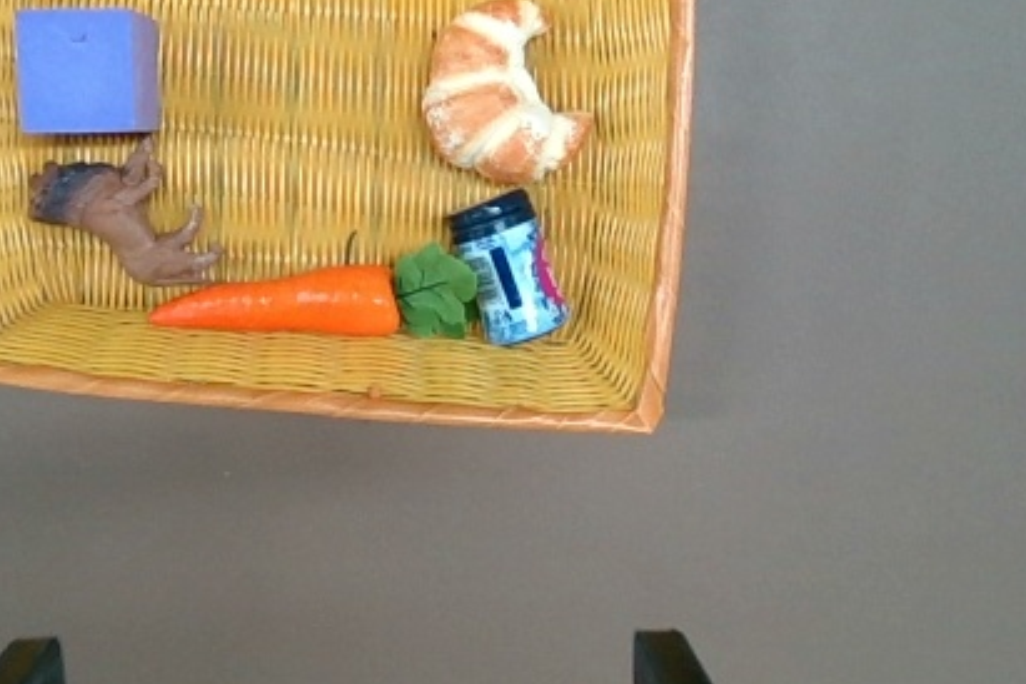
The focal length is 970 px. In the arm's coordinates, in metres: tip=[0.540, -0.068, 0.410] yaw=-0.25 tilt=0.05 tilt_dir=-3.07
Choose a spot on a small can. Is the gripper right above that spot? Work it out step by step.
Small can: at (498, 240)
Spot straight below the gripper: (424, 314)
Offset right in the picture ≈ 0.040 m
Offset up in the picture ≈ 0.041 m
Picture right, in the arm's axes = (cos(yaw), sin(yaw)) = (cos(-0.25), sin(-0.25)) = (0.969, -0.247)
Picture up, in the arm's axes = (-sin(yaw), cos(yaw)) = (0.247, 0.969)
Move = offset right × picture right + offset up × picture up = 0.040 × (0.969, -0.247) + 0.041 × (0.247, 0.969) = (0.049, 0.030) m
Goal = tip + move = (0.540, -0.068) + (0.049, 0.030) = (0.589, -0.038) m
Distance to move = √(0.049² + 0.030²) = 0.057 m
Lined up (within 0.02 m)? 0.057 ≥ 0.02, so no
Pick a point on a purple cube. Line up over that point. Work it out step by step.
Purple cube: at (88, 61)
Spot straight below the gripper: (424, 314)
Offset right in the picture ≈ -0.168 m
Offset up in the picture ≈ 0.137 m
Picture right, in the arm's axes = (cos(yaw), sin(yaw)) = (cos(-0.25), sin(-0.25)) = (0.969, -0.247)
Picture up, in the arm's axes = (-sin(yaw), cos(yaw)) = (0.247, 0.969)
Move = offset right × picture right + offset up × picture up = -0.168 × (0.969, -0.247) + 0.137 × (0.247, 0.969) = (-0.129, 0.174) m
Goal = tip + move = (0.540, -0.068) + (-0.129, 0.174) = (0.411, 0.106) m
Distance to move = √((-0.129)² + 0.174²) = 0.217 m
Lined up before moving (within 0.02 m)? 0.217 ≥ 0.02, so no
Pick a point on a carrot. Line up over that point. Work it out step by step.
Carrot: at (348, 298)
Spot straight below the gripper: (424, 314)
Offset right in the picture ≈ -0.042 m
Offset up in the picture ≈ 0.009 m
Picture right, in the arm's axes = (cos(yaw), sin(yaw)) = (cos(-0.25), sin(-0.25)) = (0.969, -0.247)
Picture up, in the arm's axes = (-sin(yaw), cos(yaw)) = (0.247, 0.969)
Move = offset right × picture right + offset up × picture up = -0.042 × (0.969, -0.247) + 0.009 × (0.247, 0.969) = (-0.038, 0.019) m
Goal = tip + move = (0.540, -0.068) + (-0.038, 0.019) = (0.502, -0.049) m
Distance to move = √((-0.038)² + 0.019²) = 0.042 m
Lined up before moving (within 0.02 m)? 0.042 ≥ 0.02, so no
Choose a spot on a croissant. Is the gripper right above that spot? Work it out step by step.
Croissant: at (488, 116)
Spot straight below the gripper: (424, 314)
Offset right in the picture ≈ 0.036 m
Offset up in the picture ≈ 0.107 m
Picture right, in the arm's axes = (cos(yaw), sin(yaw)) = (cos(-0.25), sin(-0.25)) = (0.969, -0.247)
Picture up, in the arm's axes = (-sin(yaw), cos(yaw)) = (0.247, 0.969)
Move = offset right × picture right + offset up × picture up = 0.036 × (0.969, -0.247) + 0.107 × (0.247, 0.969) = (0.061, 0.095) m
Goal = tip + move = (0.540, -0.068) + (0.061, 0.095) = (0.601, 0.027) m
Distance to move = √(0.061² + 0.095²) = 0.113 m
Lined up (within 0.02 m)? 0.113 ≥ 0.02, so no
